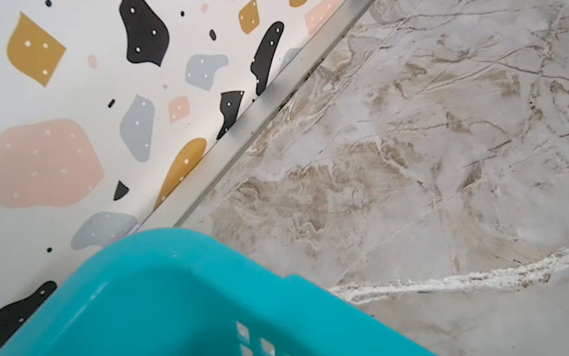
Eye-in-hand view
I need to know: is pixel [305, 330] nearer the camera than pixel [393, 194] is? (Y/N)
Y
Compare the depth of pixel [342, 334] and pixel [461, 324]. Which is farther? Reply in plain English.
Measured from the camera, the farther of pixel [342, 334] and pixel [461, 324] is pixel [461, 324].
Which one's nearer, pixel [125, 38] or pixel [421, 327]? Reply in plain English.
Of pixel [125, 38] and pixel [421, 327], the lower depth value goes to pixel [421, 327].
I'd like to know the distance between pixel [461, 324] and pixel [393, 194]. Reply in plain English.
The vector from pixel [461, 324] to pixel [393, 194] has a length of 8.6 cm.
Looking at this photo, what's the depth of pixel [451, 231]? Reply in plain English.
Seen from the camera, pixel [451, 231] lies at a depth of 24.9 cm.
